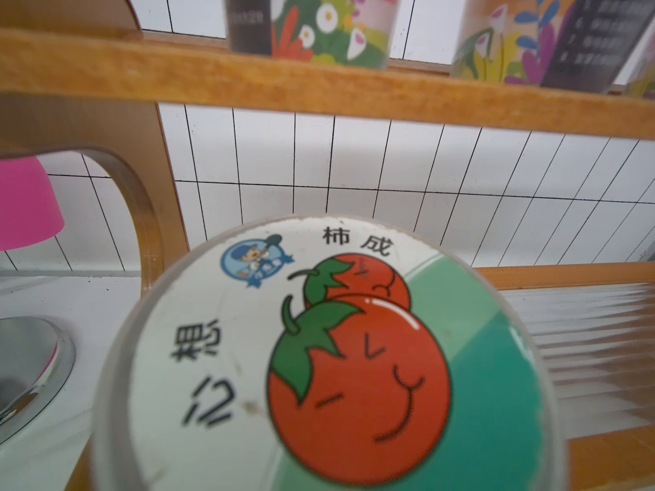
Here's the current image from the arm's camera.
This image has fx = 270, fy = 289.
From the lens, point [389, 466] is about 44 mm away.
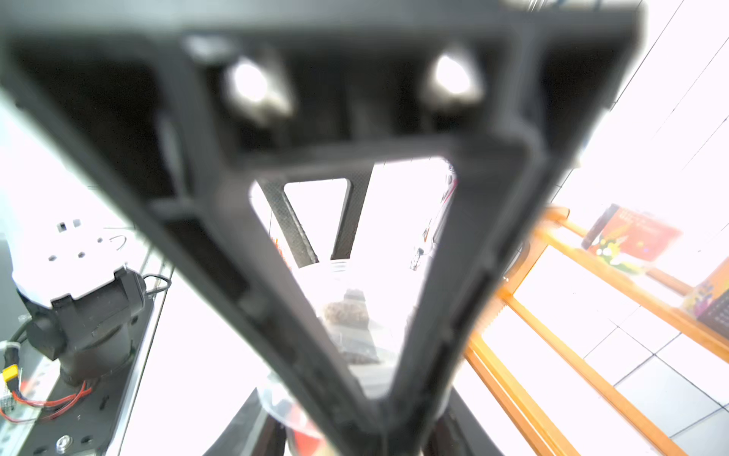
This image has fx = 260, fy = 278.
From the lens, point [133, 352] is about 352 mm away.
